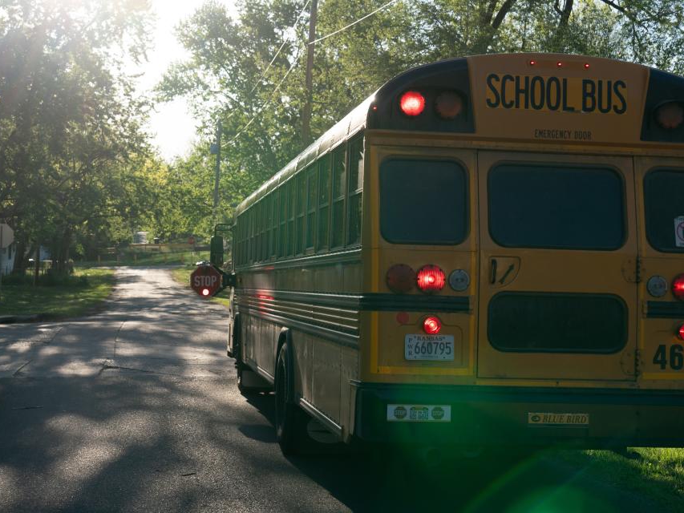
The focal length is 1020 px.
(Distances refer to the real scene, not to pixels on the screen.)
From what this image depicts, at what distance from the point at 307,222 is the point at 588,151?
2.89 m

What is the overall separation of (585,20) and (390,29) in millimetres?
5644

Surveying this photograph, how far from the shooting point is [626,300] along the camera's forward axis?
6500 millimetres

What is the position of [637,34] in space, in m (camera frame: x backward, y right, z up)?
(-28.02, 8.10, 6.11)

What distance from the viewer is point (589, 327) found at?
6470mm

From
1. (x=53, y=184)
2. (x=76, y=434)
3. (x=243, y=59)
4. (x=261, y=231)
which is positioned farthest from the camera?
(x=243, y=59)

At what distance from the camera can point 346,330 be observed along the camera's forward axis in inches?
267

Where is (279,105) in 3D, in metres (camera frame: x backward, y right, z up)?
(-41.18, -2.52, 6.08)

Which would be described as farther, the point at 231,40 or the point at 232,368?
the point at 231,40

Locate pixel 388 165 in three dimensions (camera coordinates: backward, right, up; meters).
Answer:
(-6.44, 0.29, 0.57)

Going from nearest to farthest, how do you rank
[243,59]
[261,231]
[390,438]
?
[390,438]
[261,231]
[243,59]

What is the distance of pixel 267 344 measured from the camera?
10890 millimetres

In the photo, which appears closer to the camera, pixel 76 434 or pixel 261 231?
pixel 76 434

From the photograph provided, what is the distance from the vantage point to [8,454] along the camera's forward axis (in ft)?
29.1

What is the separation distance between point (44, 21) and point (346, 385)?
3472 centimetres

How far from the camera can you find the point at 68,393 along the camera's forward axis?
1306cm

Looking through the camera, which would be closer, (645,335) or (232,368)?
(645,335)

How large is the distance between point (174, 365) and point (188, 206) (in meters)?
39.1

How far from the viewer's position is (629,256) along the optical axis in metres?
6.53

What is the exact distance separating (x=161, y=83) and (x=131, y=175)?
357 inches

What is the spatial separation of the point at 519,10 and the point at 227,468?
24.1 metres

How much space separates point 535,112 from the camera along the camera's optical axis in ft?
21.5

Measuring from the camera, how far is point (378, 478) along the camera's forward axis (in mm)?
8130
